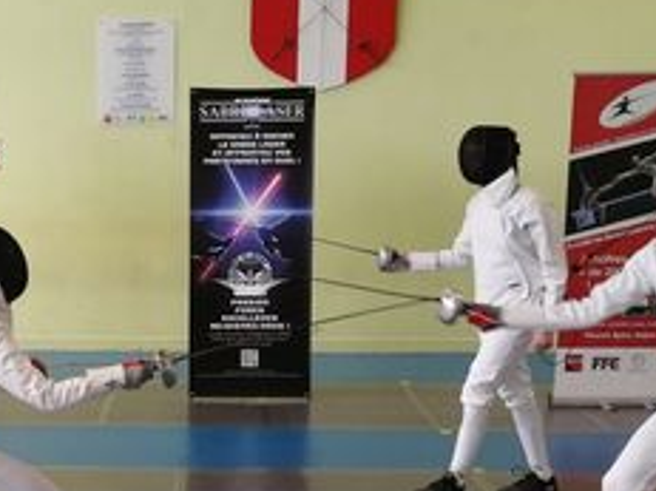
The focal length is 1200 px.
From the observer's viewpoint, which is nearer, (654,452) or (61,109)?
(654,452)

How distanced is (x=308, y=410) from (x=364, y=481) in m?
1.46

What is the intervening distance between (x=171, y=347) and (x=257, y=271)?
1601 mm

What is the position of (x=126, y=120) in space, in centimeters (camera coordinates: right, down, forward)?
(-144, -90, 855)

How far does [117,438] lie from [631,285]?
10.6 feet

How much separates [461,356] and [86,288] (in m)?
2.75

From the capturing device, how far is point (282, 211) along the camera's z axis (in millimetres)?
7347

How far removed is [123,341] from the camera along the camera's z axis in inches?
341

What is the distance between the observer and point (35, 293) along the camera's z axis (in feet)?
28.2

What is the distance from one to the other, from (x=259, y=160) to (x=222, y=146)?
239 mm

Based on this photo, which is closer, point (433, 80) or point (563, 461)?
point (563, 461)

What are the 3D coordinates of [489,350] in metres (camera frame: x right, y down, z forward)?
(0.68, 0.46, 5.29)

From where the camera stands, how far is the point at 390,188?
8.79m

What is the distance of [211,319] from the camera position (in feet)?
23.8

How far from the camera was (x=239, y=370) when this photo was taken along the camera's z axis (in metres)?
7.29

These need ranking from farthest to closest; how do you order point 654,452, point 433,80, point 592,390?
point 433,80 > point 592,390 > point 654,452

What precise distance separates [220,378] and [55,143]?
7.80ft

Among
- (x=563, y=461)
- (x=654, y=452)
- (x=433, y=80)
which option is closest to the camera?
(x=654, y=452)

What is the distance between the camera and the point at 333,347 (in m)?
8.82

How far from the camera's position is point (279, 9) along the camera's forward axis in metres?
8.51

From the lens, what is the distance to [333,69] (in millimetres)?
8623

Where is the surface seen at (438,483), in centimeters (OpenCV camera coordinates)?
(48, 104, 531)
